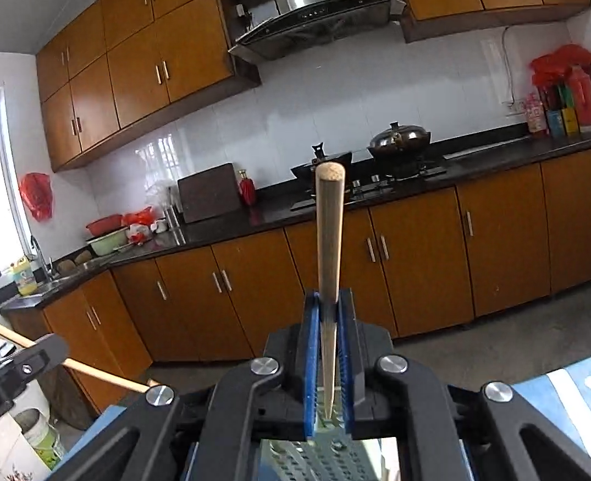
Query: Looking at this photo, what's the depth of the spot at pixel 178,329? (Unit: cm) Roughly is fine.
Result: Measured from the camera, the spot at pixel 178,329 is 183 centimeters away.
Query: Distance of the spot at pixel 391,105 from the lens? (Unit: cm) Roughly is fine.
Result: The distance from the camera to the spot at pixel 391,105 is 174 centimeters.
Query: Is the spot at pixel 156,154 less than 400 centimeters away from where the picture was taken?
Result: Yes
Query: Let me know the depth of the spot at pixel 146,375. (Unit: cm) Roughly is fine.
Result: Looking through the camera, the spot at pixel 146,375 is about 190 centimeters away.
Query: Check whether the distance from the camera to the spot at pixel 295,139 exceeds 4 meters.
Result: No
